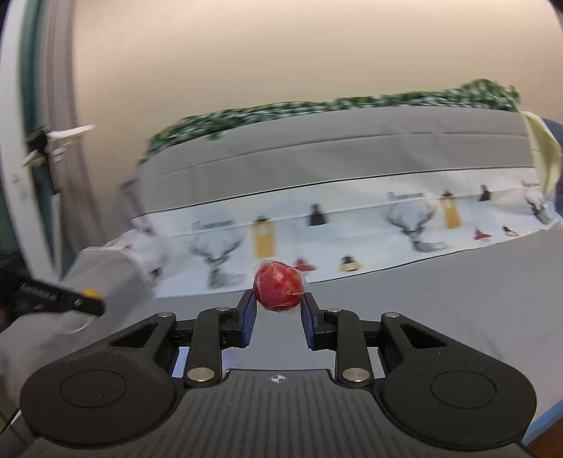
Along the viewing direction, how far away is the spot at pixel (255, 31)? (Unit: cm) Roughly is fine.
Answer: around 77 centimetres
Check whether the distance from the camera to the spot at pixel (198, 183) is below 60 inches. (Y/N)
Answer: Y
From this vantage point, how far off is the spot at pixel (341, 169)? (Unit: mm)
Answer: around 749 millimetres
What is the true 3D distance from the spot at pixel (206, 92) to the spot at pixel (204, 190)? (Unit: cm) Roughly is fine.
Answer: around 41 centimetres
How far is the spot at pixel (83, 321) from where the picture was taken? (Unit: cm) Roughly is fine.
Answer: around 42 centimetres
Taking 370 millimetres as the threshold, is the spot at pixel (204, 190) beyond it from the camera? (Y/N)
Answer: Y
